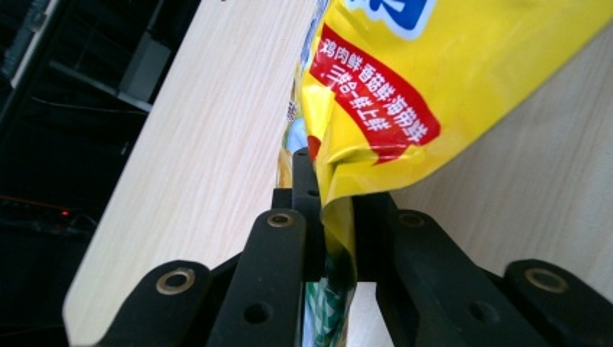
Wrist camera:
Relative to pixel (401, 300), pixel (97, 181) is further back by 152.2 cm.
The estimated distance from pixel (104, 220) to the crumpled yellow foil at (435, 74) is 54.7 cm.
Looking through the camera, pixel (139, 151) is about 48.0 cm away.
In this image, the depth of the crumpled yellow foil at (435, 74) is roughly 6.2 cm.
